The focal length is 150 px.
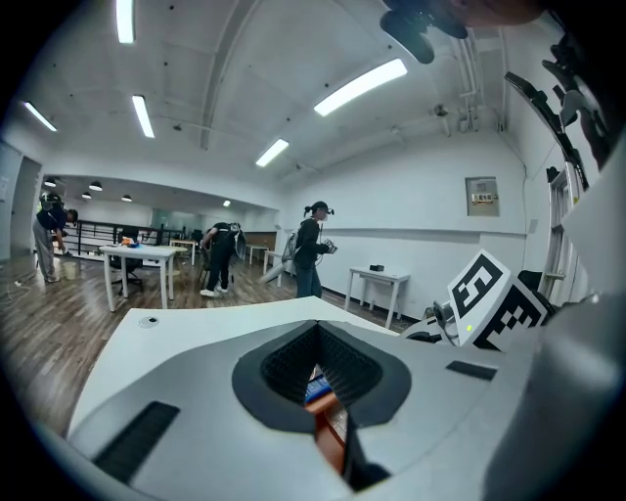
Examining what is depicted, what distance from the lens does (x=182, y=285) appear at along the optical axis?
2063mm

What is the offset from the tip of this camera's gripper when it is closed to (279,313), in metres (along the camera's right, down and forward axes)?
(-0.141, 0.192, 0.409)

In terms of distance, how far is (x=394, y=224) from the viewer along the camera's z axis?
7.313 ft

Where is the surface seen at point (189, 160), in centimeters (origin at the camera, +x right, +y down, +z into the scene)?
(-314.5, -218.4, 272.4)

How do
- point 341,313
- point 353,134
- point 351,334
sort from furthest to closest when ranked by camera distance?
point 353,134, point 341,313, point 351,334

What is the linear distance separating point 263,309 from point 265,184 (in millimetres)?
4393

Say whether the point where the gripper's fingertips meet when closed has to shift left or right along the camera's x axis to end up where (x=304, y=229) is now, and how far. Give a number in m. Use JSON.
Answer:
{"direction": "left", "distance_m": 0.121}

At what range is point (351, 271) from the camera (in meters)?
2.214

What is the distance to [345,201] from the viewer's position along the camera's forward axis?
116.16 inches

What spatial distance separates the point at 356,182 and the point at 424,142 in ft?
4.717

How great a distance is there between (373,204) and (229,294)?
2975mm

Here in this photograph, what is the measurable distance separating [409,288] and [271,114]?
382.1 cm

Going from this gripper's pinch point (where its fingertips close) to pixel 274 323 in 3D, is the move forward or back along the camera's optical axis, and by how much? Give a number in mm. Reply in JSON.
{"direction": "forward", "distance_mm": 336}

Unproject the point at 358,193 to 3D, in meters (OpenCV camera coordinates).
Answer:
(0.849, -1.070, 2.734)

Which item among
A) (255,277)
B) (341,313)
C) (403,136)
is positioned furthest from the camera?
(255,277)

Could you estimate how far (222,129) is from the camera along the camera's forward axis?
2388 mm

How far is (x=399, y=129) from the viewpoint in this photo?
66.31 inches

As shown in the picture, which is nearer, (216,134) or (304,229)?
(304,229)

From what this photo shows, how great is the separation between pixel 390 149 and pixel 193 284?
4.374 m

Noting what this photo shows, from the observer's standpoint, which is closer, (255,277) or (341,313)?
(341,313)

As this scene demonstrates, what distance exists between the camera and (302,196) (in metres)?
3.981

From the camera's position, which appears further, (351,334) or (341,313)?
(341,313)

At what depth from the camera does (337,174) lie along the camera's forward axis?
3.114 metres

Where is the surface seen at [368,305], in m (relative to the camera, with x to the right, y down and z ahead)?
(0.991, 1.077, 2.569)

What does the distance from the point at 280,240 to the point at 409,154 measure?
4065 millimetres

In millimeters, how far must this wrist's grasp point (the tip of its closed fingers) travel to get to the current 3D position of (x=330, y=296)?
2962

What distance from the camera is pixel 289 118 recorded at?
219.1 centimetres
